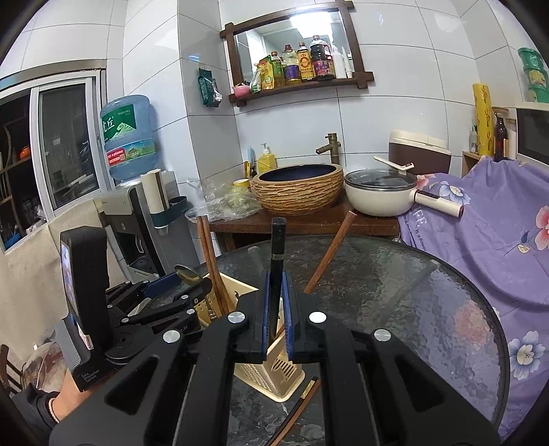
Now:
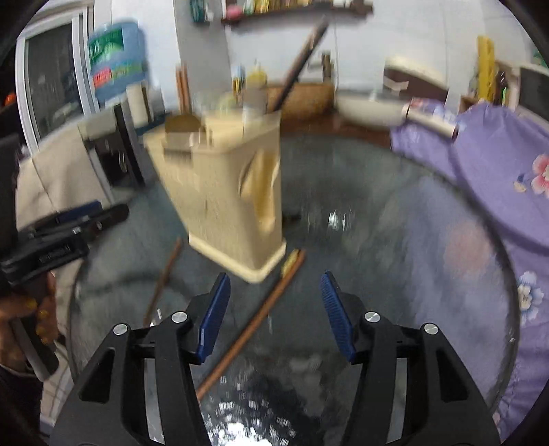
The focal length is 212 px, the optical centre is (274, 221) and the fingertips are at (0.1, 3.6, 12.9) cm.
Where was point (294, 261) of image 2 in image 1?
[312, 385]
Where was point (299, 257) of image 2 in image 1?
[316, 381]
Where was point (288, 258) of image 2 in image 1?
[307, 383]
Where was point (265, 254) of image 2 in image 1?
[288, 385]
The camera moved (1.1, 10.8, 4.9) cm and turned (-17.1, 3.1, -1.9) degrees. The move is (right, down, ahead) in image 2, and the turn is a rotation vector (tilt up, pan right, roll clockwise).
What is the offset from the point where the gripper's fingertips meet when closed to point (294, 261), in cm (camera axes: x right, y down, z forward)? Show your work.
Same point in image 1: (312, 385)
Lens distortion: too large to triangulate
Depth ≈ 24.0 cm
Right of the camera = (x − centre x) × depth ÷ focal length = (294 − 274) × 24.0 ÷ 212 = 2.3 cm
Down from the camera = (y − centre y) × depth ÷ focal length = (261 − 221) × 24.0 ÷ 212 = 4.5 cm
From the fingertips = (right, down, depth) − fingertips = (2.3, 4.5, 24.0) − (0.1, 3.6, 12.9) = (2.2, 0.9, 11.1) cm
If I closed now, would that point be between the fingertips? no
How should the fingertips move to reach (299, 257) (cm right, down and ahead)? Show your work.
Same point in image 1: (316, 381)
Lens distortion: too large to triangulate
Depth ≈ 24.5 cm
Right of the camera = (x − centre x) × depth ÷ focal length = (299 − 274) × 24.5 ÷ 212 = 2.9 cm
Down from the camera = (y − centre y) × depth ÷ focal length = (257 − 221) × 24.5 ÷ 212 = 4.2 cm
From the fingertips = (right, down, depth) − fingertips = (2.9, 4.2, 24.5) − (0.1, 3.6, 12.9) = (2.8, 0.6, 11.6) cm
If I closed now, would that point be between the fingertips? no
